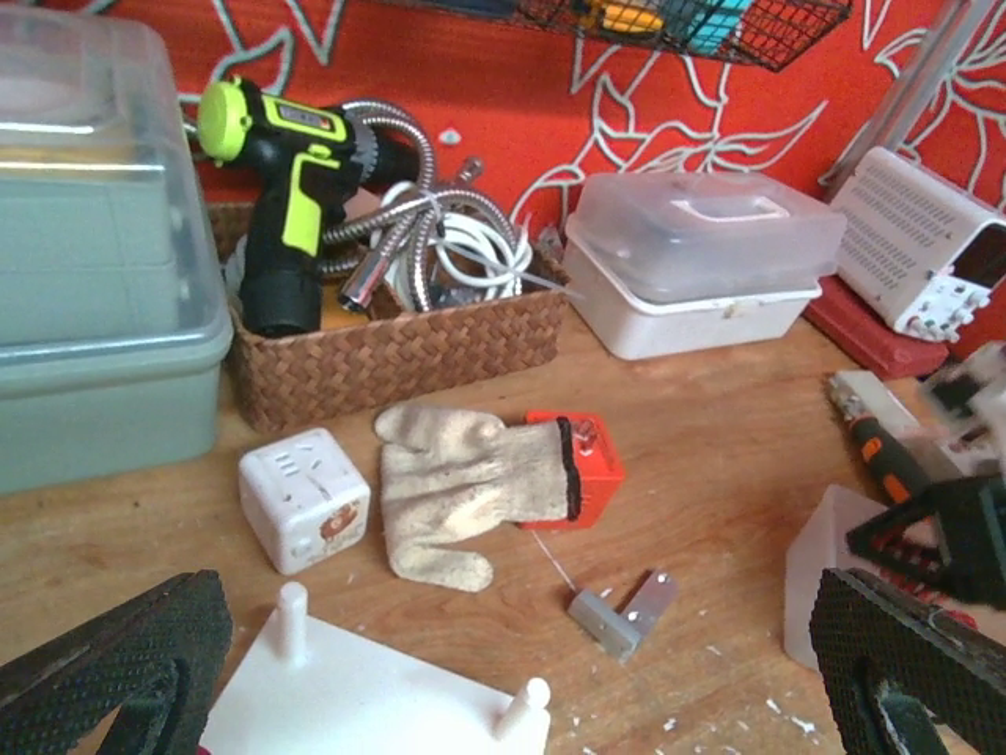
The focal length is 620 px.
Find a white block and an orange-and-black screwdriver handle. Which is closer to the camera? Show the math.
White block: at (305, 496), depth: about 33.7 cm
Orange-and-black screwdriver handle: at (896, 471), depth: about 53.1 cm
Comparison: 33.7 < 53.1
Closer: white block
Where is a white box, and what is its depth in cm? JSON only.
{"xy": [637, 329], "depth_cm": 56.9}
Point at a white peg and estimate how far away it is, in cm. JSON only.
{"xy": [528, 703], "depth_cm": 27.1}
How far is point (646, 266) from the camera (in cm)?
53.8
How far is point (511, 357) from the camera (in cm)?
51.1
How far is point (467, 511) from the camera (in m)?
0.369
